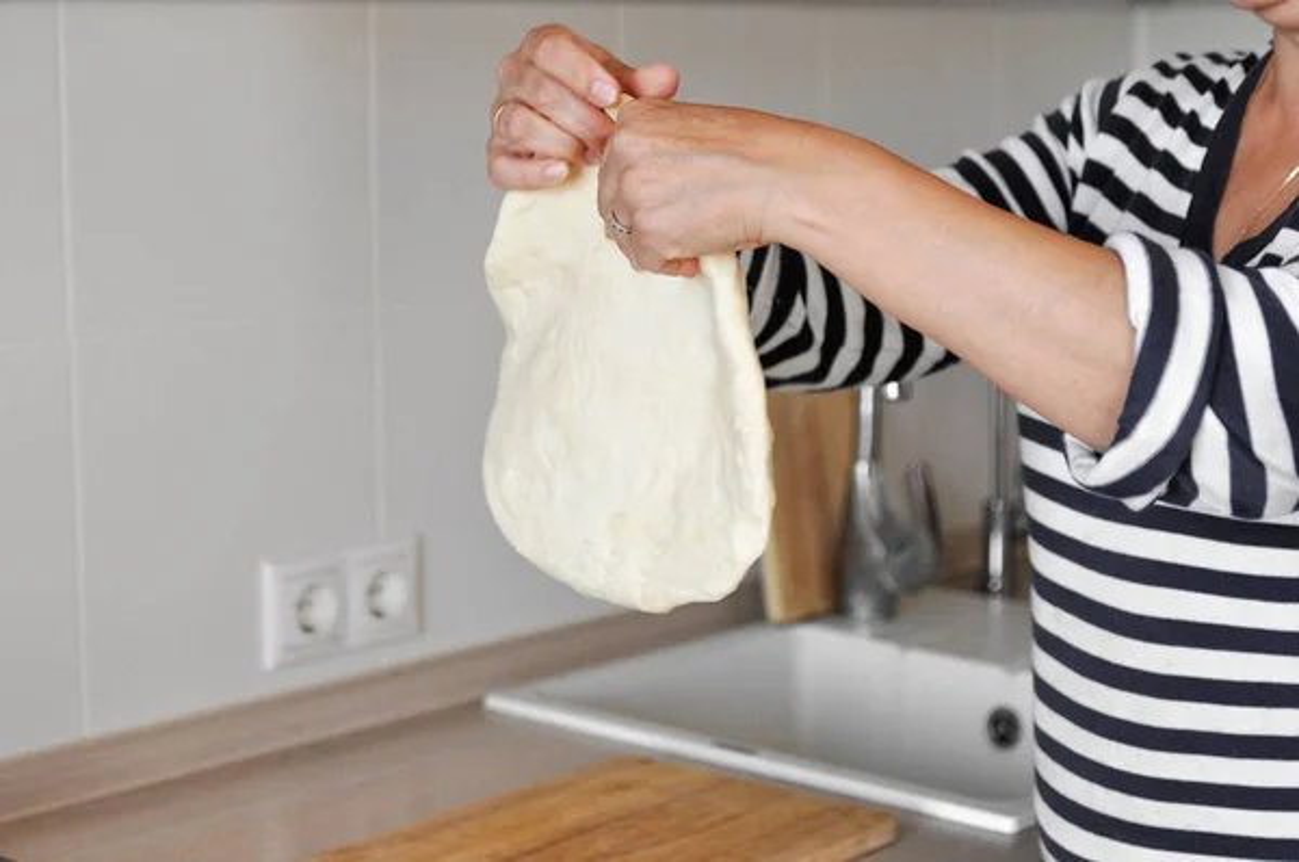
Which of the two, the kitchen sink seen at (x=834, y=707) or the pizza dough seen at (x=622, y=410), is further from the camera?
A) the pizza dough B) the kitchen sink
B
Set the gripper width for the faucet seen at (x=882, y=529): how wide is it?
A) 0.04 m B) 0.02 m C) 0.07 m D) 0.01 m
C
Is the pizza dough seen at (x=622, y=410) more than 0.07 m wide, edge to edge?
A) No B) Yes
B
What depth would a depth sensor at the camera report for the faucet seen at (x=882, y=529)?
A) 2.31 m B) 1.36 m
A
